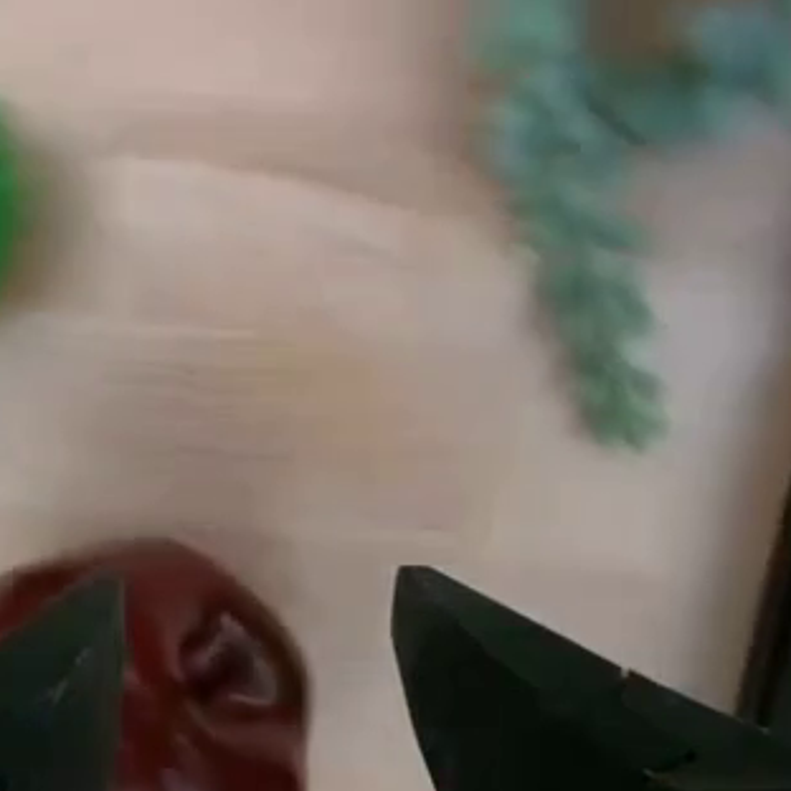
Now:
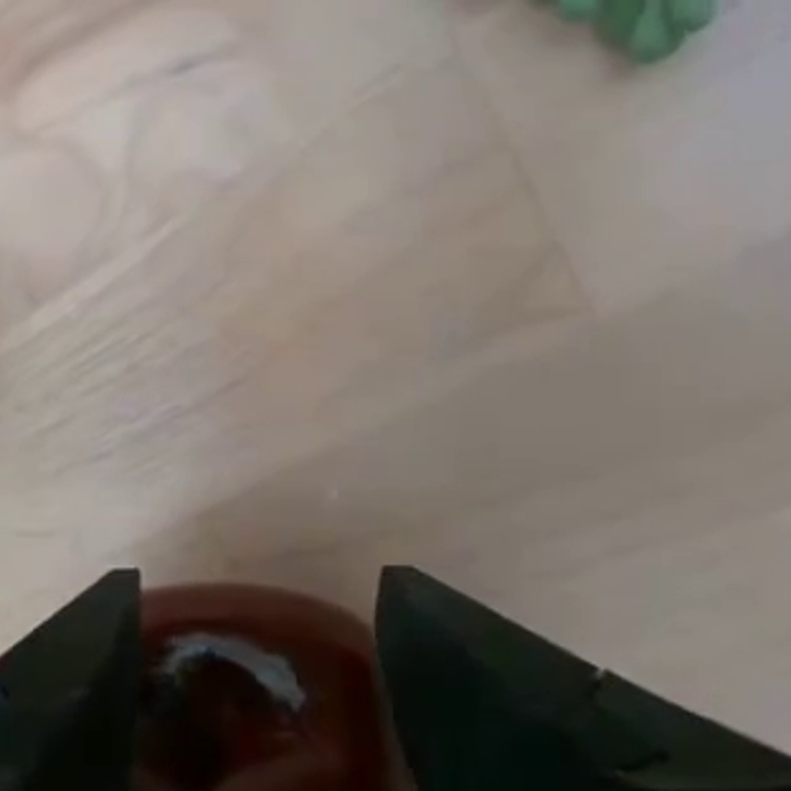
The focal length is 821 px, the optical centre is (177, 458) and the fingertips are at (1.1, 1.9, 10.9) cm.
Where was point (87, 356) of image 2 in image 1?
[157, 372]
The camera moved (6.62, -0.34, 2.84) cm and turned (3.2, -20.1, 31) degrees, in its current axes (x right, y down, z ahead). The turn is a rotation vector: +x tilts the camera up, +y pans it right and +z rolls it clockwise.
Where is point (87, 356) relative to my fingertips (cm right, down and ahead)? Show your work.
Same point in image 1: (157, 372)
Lens distortion: small
With the camera's turn undone = (157, 372) rotated by (-3.2, 20.1, -31) degrees = (408, 358)
Shift in x = 408 - 87 = 321 px
Pixels from centre = 408 - 177 = 231 px
Depth = (focal length * move right - pixels from centre * move ahead) / shift = (821 * 6.62 - 231 * 2.84) / 321 = (5435.02 - 656.04) / 321 = 4778.98 / 321 = 14.9 cm
Right of the camera = (x - centre x) * depth / focal length = (87 - 177) * 14.9 / 821 = -1.6 cm
Down from the camera = (y - centre y) * depth / focal length = (356 - 458) * 14.9 / 821 = -1.9 cm
Offset = (right, down, depth) - fingertips = (-1.6, -1.9, 14.9) - (1.1, 1.9, 10.9) = (-2.7, -3.8, 4.0) cm
Would the fingertips close on that exact spot? no
